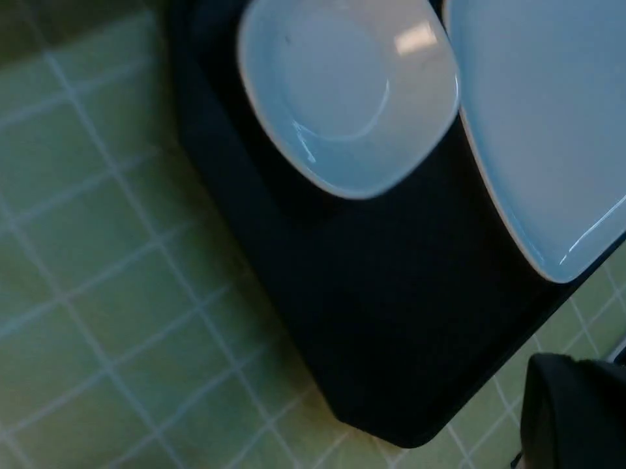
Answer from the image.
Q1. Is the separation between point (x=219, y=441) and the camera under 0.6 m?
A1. yes

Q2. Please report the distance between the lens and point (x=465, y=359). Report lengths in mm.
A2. 380 mm

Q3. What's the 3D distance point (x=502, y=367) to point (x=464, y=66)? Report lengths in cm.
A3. 20.3 cm

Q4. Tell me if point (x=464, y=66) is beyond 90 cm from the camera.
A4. no

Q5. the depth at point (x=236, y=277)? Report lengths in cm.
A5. 30.1 cm

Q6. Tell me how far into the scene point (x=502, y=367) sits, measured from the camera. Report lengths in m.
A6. 0.398 m

